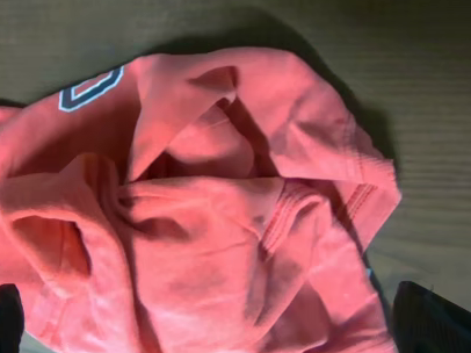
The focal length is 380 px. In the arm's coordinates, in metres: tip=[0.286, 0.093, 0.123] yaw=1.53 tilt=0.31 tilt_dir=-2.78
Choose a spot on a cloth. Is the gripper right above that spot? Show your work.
Cloth: pixel (175, 199)
Spot straight below the gripper: (226, 224)
Error right in the picture ≈ -0.024 m
Error up in the picture ≈ 0.012 m
Picture right, in the arm's axes = (cos(yaw), sin(yaw)) = (cos(1.53), sin(1.53)) = (0.041, 0.999)
Picture up, in the arm's axes = (-sin(yaw), cos(yaw)) = (-0.999, 0.041)
Move = error right × picture right + error up × picture up = -0.024 × (0.041, 0.999) + 0.012 × (-0.999, 0.041) = (-0.013, -0.023) m
Goal = tip + move = (0.286, 0.093) + (-0.013, -0.023) = (0.273, 0.070) m
Distance to move = √((-0.013)² + (-0.023)²) = 0.026 m
Lined up (within 0.02 m)? 0.026 ≥ 0.02, so no
